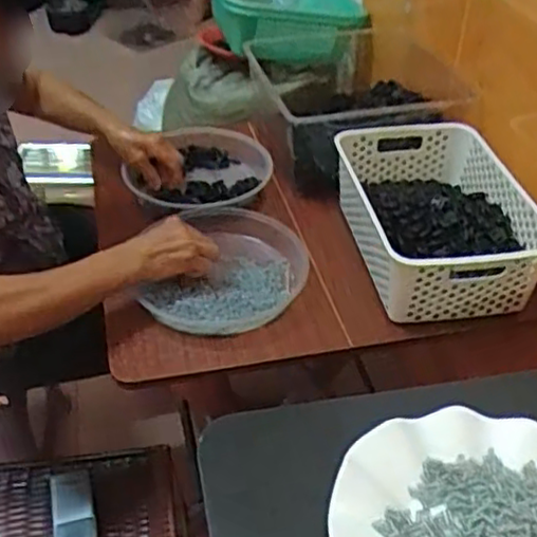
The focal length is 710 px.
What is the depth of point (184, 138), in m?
1.082
